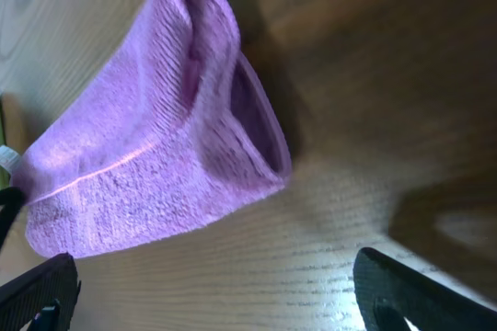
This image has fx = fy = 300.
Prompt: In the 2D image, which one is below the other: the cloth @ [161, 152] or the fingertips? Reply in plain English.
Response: In the 2D image, the fingertips are below the cloth @ [161, 152].

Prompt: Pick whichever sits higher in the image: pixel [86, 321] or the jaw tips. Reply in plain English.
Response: The jaw tips are higher in the image.

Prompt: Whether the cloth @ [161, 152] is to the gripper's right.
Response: No.

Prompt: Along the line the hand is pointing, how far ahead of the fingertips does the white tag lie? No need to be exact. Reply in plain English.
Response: Looking down the gripper's axis, the fingertips are behind the white tag by 24 centimetres.

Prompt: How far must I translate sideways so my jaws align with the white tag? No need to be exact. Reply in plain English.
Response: Taken left-right from the claw, the white tag is located 24 centimetres left.

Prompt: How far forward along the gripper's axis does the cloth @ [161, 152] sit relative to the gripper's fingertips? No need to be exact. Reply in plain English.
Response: For the fingertips to be even with the cloth @ [161, 152], the arm must advance 8 centimetres.

